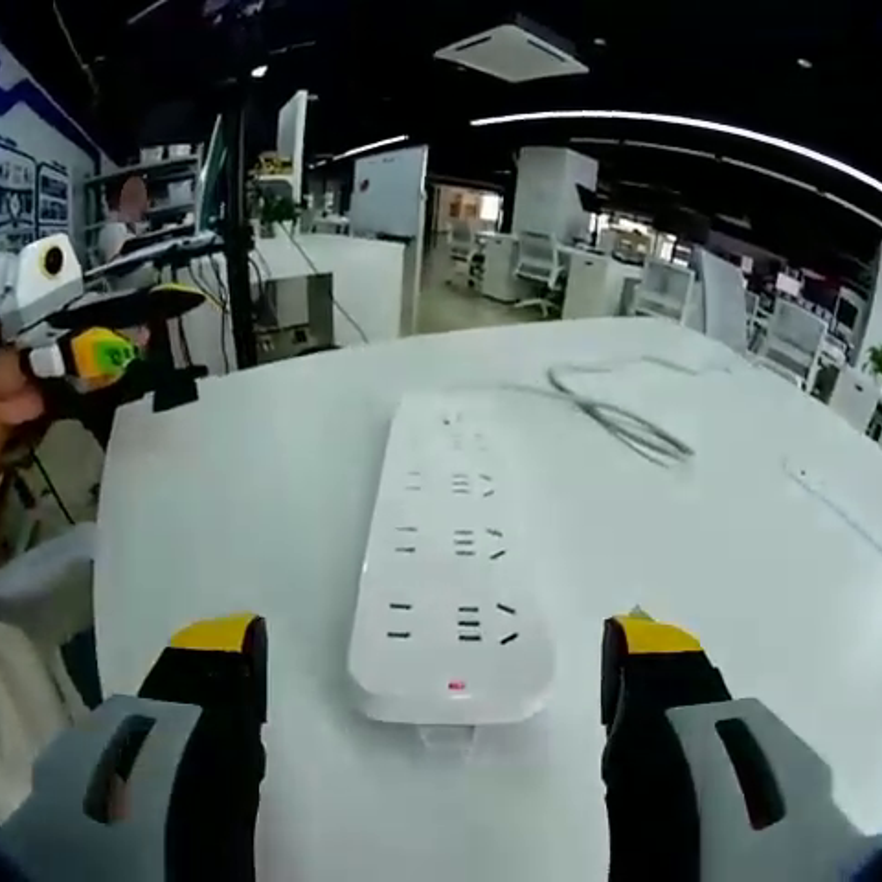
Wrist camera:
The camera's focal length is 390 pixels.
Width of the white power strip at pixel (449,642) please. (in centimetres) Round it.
7 centimetres
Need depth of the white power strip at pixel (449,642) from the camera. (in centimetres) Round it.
About 12 centimetres from the camera.
